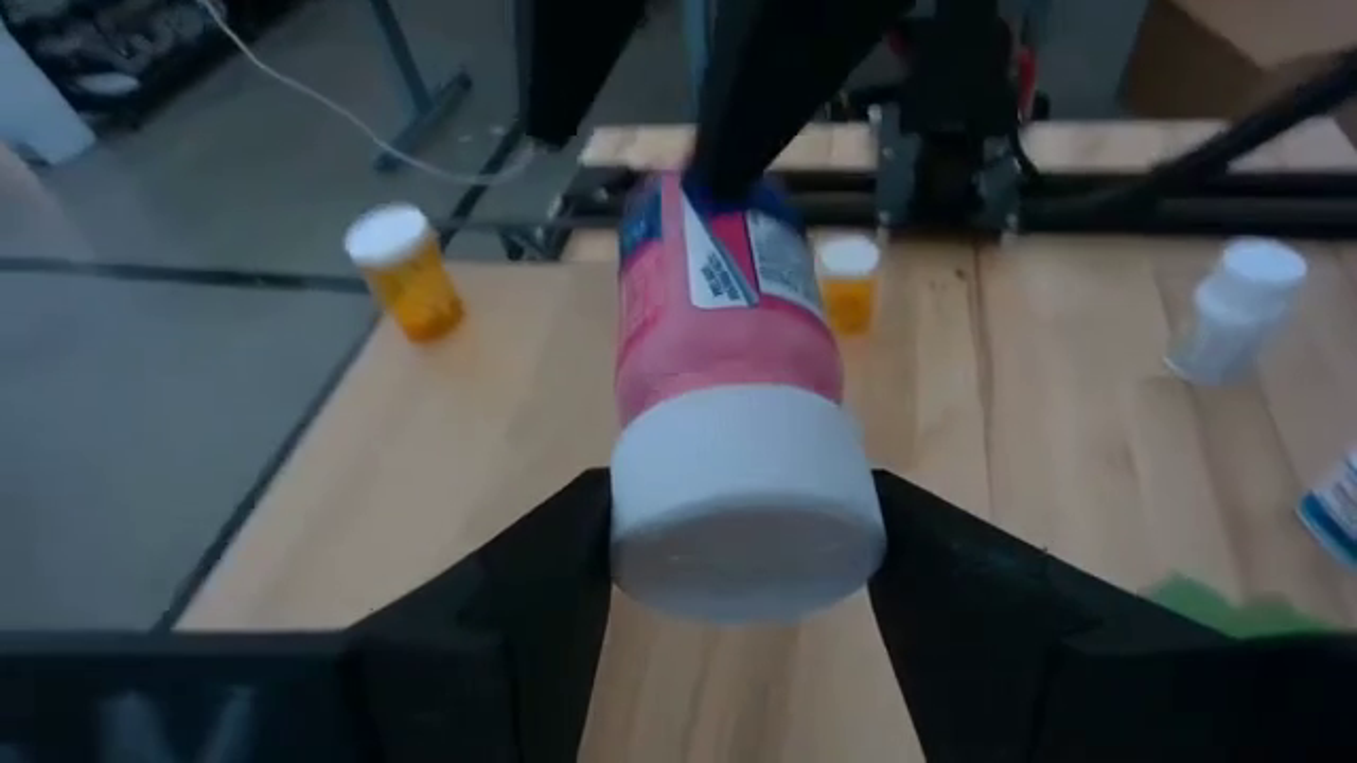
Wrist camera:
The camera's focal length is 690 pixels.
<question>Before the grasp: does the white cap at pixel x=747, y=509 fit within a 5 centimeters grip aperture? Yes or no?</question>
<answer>yes</answer>
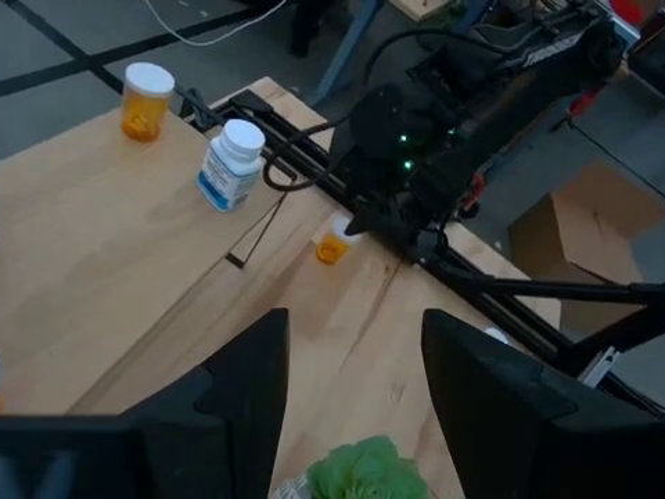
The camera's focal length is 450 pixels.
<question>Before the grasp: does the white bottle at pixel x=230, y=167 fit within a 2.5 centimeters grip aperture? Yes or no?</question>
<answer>no</answer>
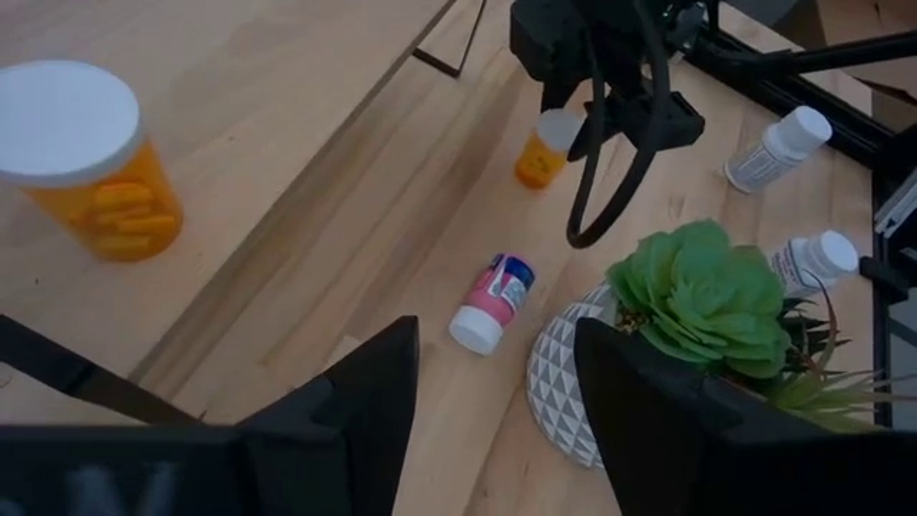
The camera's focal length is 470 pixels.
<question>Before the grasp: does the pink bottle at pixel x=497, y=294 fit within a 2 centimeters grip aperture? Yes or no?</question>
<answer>no</answer>
